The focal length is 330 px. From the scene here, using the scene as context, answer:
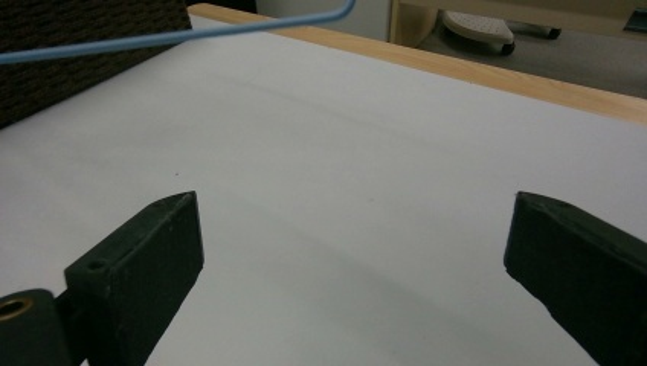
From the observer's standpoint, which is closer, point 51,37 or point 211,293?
point 211,293

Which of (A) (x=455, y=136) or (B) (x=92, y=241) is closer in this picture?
(B) (x=92, y=241)

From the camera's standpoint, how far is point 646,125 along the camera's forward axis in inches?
13.15

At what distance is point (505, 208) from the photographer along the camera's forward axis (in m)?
0.255

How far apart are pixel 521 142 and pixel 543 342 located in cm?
18.5

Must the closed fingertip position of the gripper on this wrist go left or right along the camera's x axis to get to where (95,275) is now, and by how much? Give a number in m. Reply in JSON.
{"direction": "left", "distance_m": 0.049}

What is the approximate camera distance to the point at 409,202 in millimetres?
266

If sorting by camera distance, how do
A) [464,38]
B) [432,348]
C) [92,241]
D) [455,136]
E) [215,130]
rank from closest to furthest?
[432,348], [92,241], [455,136], [215,130], [464,38]

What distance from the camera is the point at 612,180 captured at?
0.880 ft

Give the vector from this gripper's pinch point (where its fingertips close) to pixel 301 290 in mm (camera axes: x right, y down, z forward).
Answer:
(-23, 65, 107)

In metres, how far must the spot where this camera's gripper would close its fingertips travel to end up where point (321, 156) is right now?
0.201

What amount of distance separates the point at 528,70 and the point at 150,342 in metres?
1.803

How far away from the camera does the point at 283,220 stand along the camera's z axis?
261 millimetres

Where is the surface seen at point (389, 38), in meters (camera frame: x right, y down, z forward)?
(0.297, -0.640, 1.470)

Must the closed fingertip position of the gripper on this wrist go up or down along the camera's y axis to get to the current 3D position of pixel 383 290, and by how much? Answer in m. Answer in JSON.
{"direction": "down", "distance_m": 0.064}

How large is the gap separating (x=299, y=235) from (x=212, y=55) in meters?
0.346

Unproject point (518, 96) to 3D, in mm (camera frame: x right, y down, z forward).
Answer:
(213, -94, 359)

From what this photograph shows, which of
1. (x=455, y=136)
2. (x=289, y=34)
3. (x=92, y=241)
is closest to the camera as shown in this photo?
(x=92, y=241)

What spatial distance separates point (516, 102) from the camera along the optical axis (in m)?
0.352

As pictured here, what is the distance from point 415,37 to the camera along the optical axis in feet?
5.483

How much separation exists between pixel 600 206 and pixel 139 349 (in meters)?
0.311

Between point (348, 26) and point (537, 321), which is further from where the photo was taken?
point (348, 26)

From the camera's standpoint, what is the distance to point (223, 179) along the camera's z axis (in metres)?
0.297

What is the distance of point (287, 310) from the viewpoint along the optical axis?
0.690 feet

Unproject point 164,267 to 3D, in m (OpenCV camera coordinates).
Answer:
(-0.035, 0.019, 0.074)

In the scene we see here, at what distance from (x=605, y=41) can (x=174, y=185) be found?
2152 mm

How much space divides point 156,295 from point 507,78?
1.512 ft
